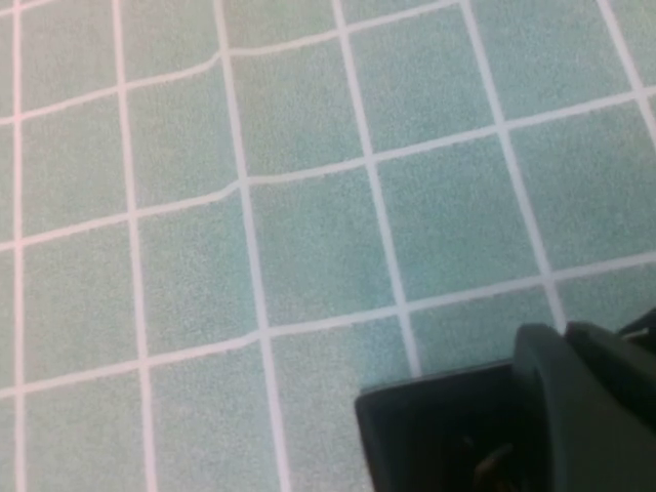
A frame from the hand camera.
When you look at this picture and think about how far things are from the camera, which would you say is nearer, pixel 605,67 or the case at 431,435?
the case at 431,435
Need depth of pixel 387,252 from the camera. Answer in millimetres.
188 mm
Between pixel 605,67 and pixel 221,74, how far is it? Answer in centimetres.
12.6 cm
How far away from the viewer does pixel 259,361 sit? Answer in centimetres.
18.4 cm
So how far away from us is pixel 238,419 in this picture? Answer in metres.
0.179 m
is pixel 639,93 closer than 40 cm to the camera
yes
